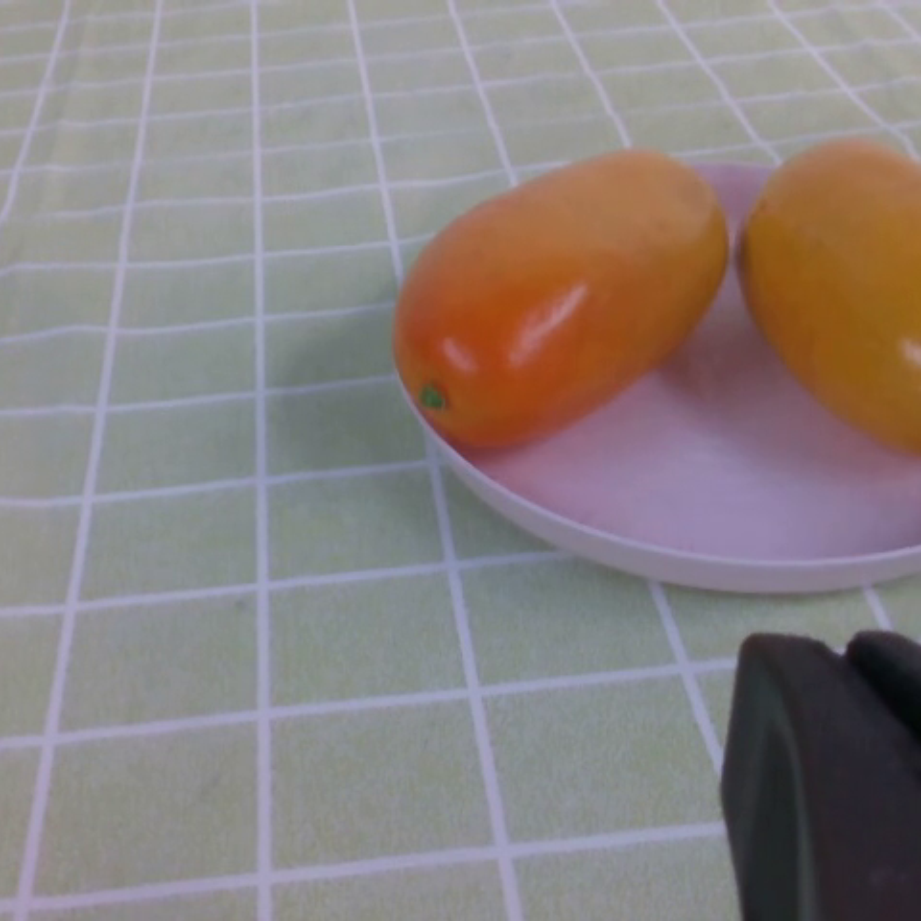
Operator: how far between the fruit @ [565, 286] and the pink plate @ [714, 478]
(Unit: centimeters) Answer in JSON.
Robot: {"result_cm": 6.7}
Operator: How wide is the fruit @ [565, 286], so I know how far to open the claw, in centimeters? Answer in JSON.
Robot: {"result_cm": 6.2}
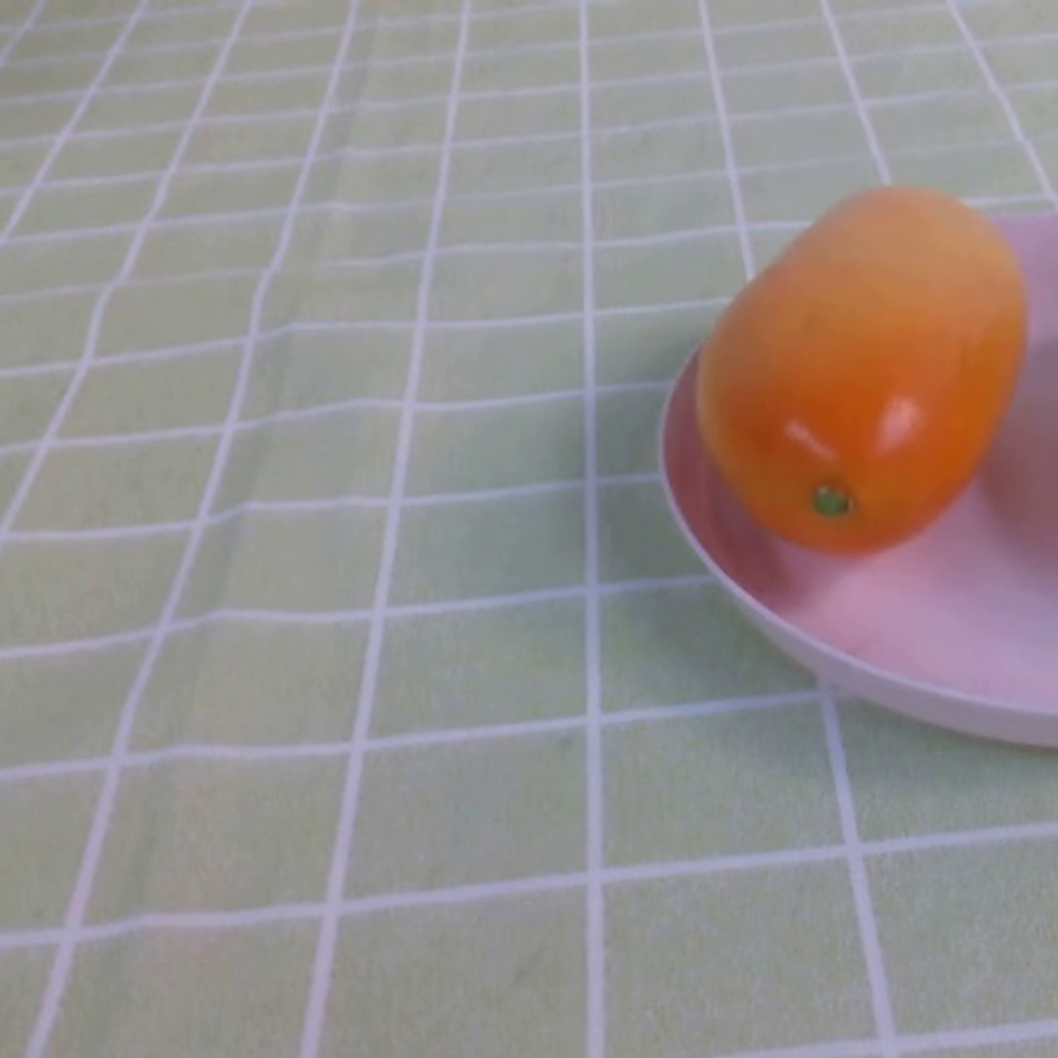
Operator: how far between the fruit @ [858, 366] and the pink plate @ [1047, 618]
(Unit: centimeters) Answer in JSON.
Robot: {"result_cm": 6.8}
